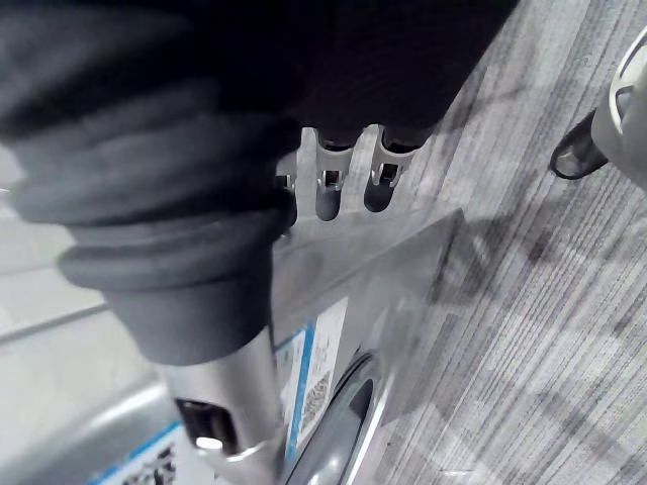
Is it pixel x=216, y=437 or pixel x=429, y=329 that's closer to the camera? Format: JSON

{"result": "pixel x=216, y=437"}

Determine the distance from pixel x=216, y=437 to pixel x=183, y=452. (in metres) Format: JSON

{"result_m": 0.038}

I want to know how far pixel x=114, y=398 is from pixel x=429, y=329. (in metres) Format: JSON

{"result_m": 0.648}

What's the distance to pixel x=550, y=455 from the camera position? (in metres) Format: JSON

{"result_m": 0.588}

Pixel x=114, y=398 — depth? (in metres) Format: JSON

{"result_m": 0.074}

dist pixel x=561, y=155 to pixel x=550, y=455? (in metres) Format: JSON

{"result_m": 0.563}

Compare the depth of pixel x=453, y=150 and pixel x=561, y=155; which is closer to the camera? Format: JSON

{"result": "pixel x=561, y=155"}

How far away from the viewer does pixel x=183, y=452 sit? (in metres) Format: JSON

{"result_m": 0.093}

